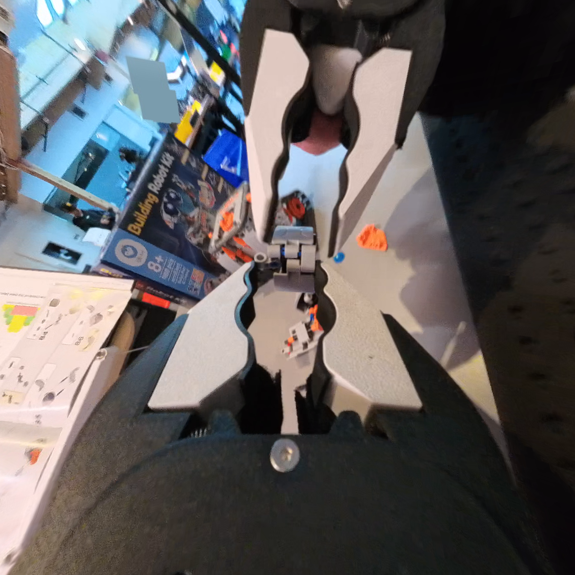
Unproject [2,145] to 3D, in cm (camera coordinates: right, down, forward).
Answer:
(-514.7, -256.4, 436.2)

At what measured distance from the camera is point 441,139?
0.839 feet

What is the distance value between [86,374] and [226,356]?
33.7cm

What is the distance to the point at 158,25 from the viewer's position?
4884 mm

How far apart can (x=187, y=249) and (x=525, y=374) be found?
47.5 centimetres

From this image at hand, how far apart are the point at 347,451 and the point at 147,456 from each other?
0.140 ft

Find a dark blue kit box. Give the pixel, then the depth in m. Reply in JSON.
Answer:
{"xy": [161, 224], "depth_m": 0.433}

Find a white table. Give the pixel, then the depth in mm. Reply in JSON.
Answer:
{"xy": [389, 295], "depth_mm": 255}

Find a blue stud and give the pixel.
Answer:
[338,257]

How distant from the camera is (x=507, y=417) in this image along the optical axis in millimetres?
148

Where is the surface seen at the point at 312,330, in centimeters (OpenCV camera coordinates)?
(3.2, 5.5, 30.6)

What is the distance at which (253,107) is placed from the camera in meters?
0.122

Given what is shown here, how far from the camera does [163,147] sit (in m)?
0.474

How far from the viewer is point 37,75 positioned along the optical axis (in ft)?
14.765

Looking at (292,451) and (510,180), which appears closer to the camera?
(292,451)

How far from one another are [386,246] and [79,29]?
7849mm

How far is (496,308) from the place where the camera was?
0.561 feet

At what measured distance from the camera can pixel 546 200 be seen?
17.5 cm

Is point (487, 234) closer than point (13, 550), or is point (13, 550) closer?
point (487, 234)

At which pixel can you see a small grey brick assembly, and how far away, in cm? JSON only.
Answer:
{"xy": [292, 261], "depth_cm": 13.6}

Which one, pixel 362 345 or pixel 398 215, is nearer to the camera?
pixel 362 345
